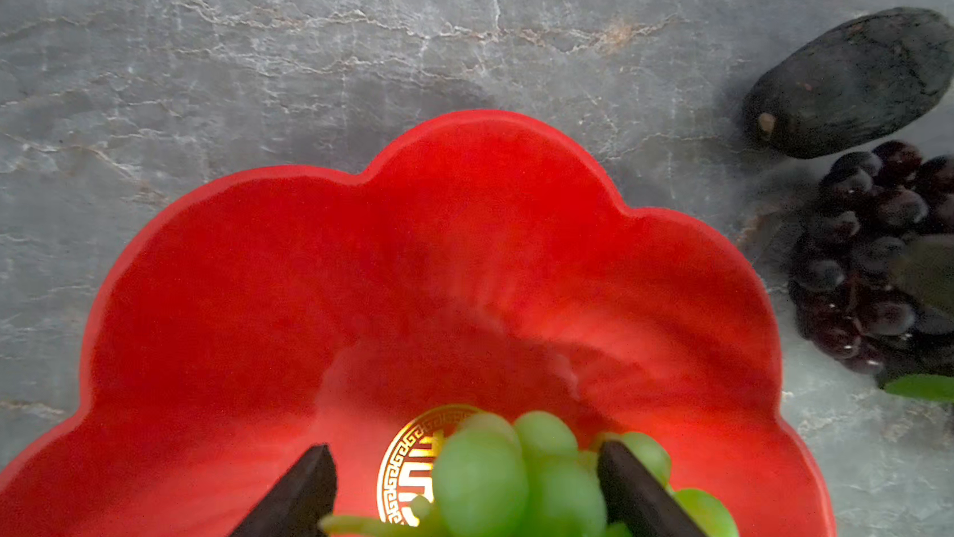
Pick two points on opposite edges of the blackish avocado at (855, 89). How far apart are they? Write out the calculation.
Actual span ≈ 5.0 cm
Edge pixels: (825, 32), (881, 138)
Span in pixels = √((881 - 825)² + (138 - 32)²) = 120 px
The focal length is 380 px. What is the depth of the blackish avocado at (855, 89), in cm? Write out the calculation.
Depth = focal length × actual span / span in pixels = 380 × 5.0 / 120 = 15.8 cm
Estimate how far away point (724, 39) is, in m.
0.201
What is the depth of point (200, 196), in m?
0.102
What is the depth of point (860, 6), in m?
0.221
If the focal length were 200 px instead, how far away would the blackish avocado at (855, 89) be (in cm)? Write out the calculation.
Depth = focal length × actual span / span in pixels = 200 × 5.0 / 120 = 8.3 cm
